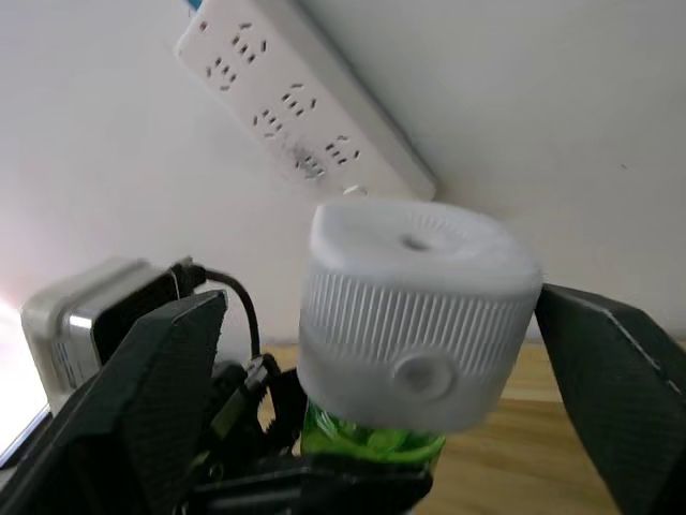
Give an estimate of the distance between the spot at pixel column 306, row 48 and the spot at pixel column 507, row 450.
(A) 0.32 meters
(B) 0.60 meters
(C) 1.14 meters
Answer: A
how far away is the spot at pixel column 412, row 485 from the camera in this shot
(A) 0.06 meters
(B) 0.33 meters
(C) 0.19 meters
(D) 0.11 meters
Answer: D
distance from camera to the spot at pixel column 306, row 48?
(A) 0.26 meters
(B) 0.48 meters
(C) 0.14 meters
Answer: A
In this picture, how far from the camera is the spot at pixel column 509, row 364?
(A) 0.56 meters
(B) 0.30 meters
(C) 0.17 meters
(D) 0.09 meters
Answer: D
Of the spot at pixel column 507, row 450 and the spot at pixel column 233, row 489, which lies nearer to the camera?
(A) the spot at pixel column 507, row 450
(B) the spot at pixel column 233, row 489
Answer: B
